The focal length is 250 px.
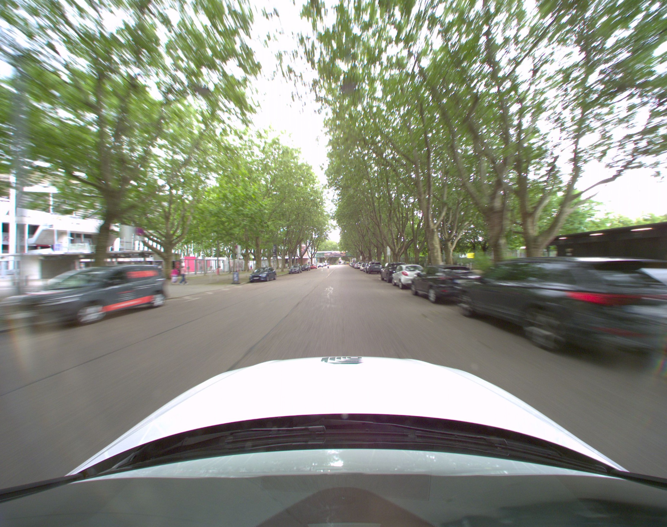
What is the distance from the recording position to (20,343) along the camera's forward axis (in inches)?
226

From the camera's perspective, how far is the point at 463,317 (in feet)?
23.4

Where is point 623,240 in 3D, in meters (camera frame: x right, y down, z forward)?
(22.64, -1.64, 19.80)

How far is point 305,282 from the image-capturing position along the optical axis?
20.3m

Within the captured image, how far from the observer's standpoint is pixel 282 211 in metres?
33.0

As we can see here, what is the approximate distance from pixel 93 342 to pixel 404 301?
9.32 metres

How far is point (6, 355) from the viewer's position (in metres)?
4.87

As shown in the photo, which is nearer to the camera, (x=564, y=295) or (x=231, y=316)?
(x=564, y=295)

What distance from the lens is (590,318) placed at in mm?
3687

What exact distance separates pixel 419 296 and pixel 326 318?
6.47 m

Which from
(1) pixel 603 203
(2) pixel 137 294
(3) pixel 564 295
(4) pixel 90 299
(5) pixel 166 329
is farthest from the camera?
(1) pixel 603 203

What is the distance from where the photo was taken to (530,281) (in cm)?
490

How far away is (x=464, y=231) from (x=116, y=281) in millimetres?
40912

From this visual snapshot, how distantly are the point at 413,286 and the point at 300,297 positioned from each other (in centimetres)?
557

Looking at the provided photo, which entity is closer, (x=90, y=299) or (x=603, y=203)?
(x=90, y=299)

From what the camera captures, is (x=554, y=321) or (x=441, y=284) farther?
(x=441, y=284)

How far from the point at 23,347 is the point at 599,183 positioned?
91.8 feet

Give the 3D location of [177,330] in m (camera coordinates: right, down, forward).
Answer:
(-4.06, 1.71, 6.30)

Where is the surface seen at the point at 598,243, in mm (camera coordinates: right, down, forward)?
(22672, -1590, 21757)

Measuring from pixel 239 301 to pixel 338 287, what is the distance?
6.58m

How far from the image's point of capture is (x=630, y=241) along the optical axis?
19.4 metres

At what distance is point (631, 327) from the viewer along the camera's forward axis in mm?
3547

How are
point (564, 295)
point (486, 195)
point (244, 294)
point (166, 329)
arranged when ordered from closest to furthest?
point (564, 295) < point (166, 329) < point (486, 195) < point (244, 294)
